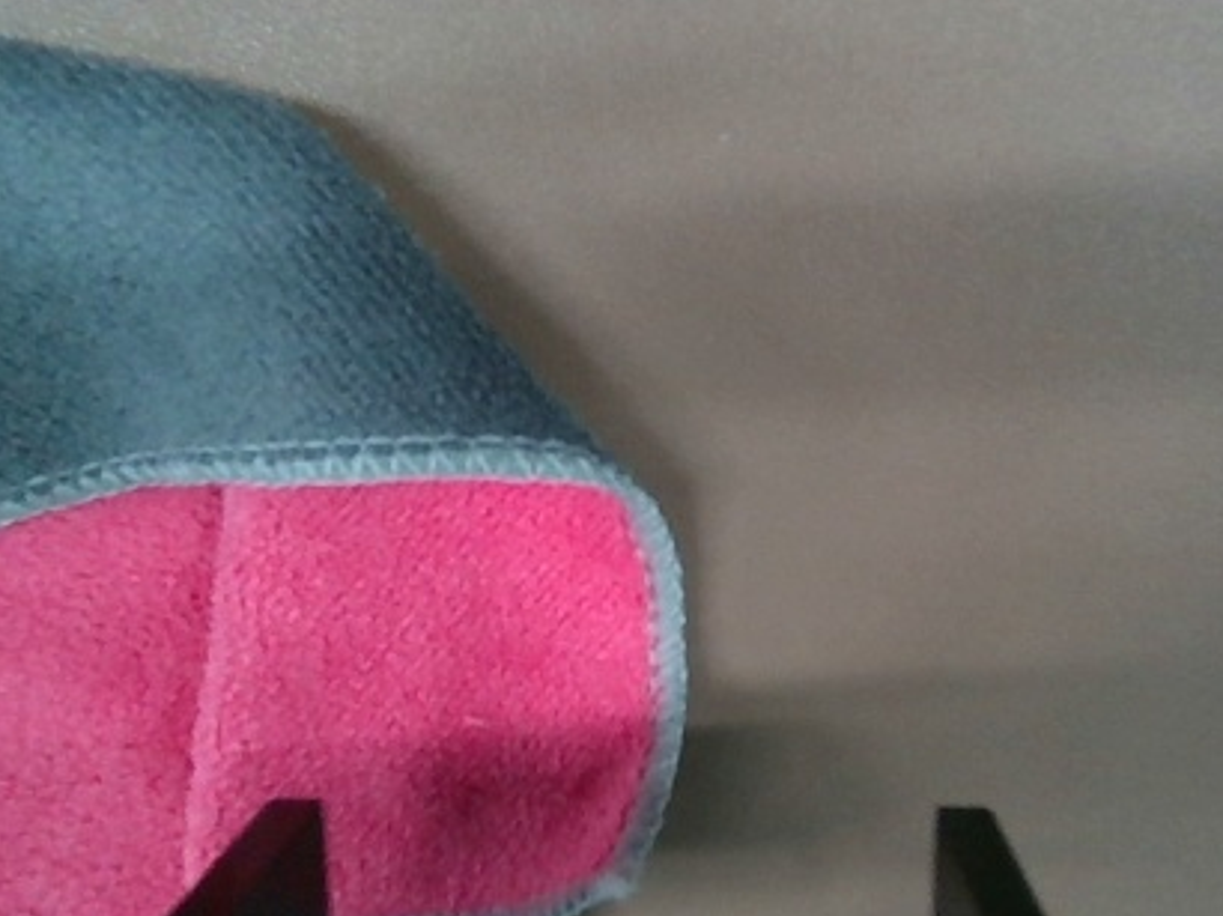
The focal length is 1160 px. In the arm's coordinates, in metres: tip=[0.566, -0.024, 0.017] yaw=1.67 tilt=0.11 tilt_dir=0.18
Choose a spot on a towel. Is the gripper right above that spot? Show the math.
Towel: pixel (114, 622)
Where the gripper would land: (644, 804)
Error right in the picture: about -0.081 m
Error up in the picture: about 0.027 m
Picture right, in the arm's axes = (cos(yaw), sin(yaw)) = (cos(1.67), sin(1.67)) = (-0.099, 0.995)
Picture up, in the arm's axes = (-sin(yaw), cos(yaw)) = (-0.995, -0.099)
Move = error right * picture right + error up * picture up = -0.081 * (-0.099, 0.995) + 0.027 * (-0.995, -0.099) = (-0.019, -0.083) m
Goal = tip + move = (0.566, -0.024) + (-0.019, -0.083) = (0.547, -0.107) m
Distance to move = sqrt((-0.019)^2 + (-0.083)^2) = 0.085 m
Lined up (within 0.02 m)? 0.085 >= 0.02, so no
